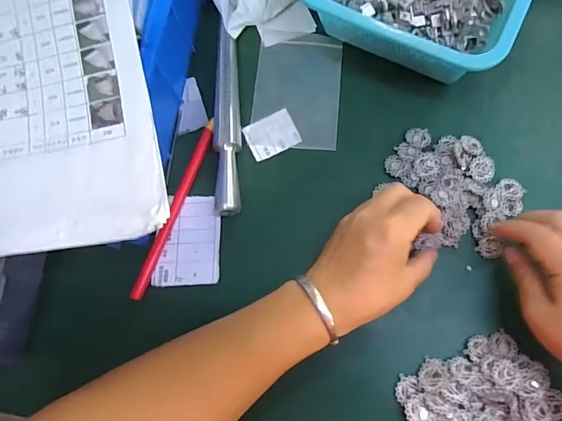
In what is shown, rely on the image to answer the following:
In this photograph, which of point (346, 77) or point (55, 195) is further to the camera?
point (346, 77)

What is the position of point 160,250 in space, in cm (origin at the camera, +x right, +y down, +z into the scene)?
(-9.7, 3.4, 36.8)

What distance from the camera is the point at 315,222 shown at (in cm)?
37.2

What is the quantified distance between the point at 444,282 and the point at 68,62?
0.324 metres

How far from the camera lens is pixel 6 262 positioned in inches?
12.79

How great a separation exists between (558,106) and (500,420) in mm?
294

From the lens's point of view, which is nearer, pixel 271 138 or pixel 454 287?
pixel 454 287

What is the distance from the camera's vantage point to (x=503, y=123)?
14.34 inches

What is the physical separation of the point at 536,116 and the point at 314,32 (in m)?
0.234

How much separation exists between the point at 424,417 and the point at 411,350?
0.164 feet

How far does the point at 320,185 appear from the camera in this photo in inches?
14.64

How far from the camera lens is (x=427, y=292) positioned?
330mm

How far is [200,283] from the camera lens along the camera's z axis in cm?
35.9

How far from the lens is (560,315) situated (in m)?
0.248

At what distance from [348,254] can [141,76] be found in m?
0.184

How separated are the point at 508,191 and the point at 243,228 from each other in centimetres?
23.7

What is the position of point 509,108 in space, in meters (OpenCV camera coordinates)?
(0.224, -0.100, 0.368)

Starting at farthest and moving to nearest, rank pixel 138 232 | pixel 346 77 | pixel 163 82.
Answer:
pixel 346 77 > pixel 163 82 > pixel 138 232

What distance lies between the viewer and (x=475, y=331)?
316 mm

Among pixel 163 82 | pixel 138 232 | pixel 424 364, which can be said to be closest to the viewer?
pixel 138 232

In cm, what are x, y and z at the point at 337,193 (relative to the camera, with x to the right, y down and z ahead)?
(5.3, -1.5, 37.0)

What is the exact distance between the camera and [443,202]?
326 mm

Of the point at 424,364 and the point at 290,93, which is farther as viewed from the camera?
the point at 290,93
